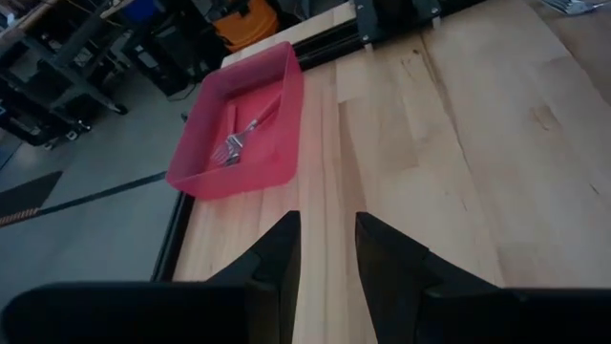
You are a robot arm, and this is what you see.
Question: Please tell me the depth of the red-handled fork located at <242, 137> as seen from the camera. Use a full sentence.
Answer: Measured from the camera, the red-handled fork located at <242, 137> is 20.1 inches away.

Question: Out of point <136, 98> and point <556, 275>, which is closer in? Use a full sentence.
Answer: Between point <556, 275> and point <136, 98>, the nearer to the camera turns out to be point <556, 275>.

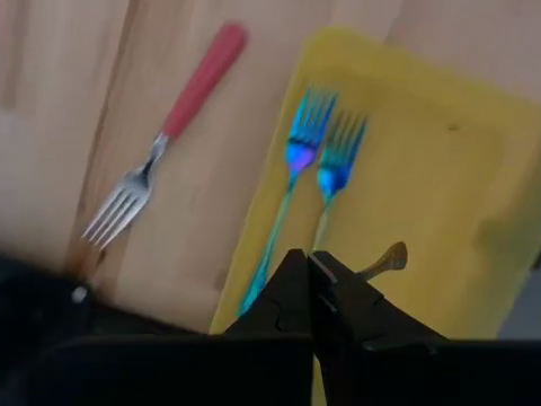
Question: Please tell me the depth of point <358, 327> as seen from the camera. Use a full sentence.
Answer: Measured from the camera, point <358, 327> is 2.5 inches away.

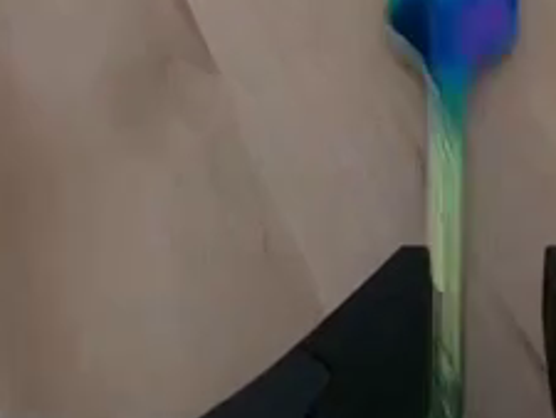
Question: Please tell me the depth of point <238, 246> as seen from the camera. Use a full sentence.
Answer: Measured from the camera, point <238, 246> is 5.3 inches away.

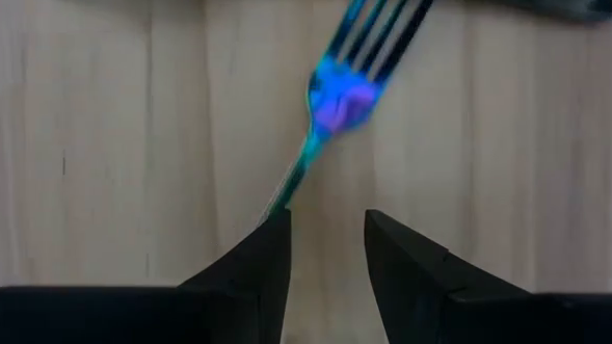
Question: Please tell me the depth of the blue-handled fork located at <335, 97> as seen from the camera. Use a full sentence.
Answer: Measured from the camera, the blue-handled fork located at <335, 97> is 4.6 inches away.

